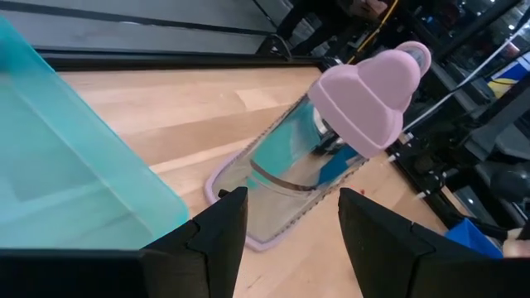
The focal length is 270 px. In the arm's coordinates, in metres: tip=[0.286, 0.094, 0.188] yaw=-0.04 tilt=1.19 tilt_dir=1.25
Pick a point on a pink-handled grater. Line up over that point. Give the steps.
Pink-handled grater: pixel (332, 124)
Where the gripper would land: below the picture
Gap right in the picture ~ 0.059 m
Gap up in the picture ~ 0.097 m
Picture right, in the arm's axes = (cos(yaw), sin(yaw)) = (cos(-0.04), sin(-0.04)) = (0.999, -0.040)
Picture up, in the arm's axes = (-sin(yaw), cos(yaw)) = (0.040, 0.999)
Move = gap right * picture right + gap up * picture up = 0.059 * (0.999, -0.040) + 0.097 * (0.040, 0.999) = (0.063, 0.095) m
New position = tip + move = (0.286, 0.094) + (0.063, 0.095) = (0.349, 0.189) m
Distance to move = sqrt(0.063**2 + 0.095**2) = 0.114 m
Lined up to begin with (within 0.02 m)? 0.114 >= 0.02, so no
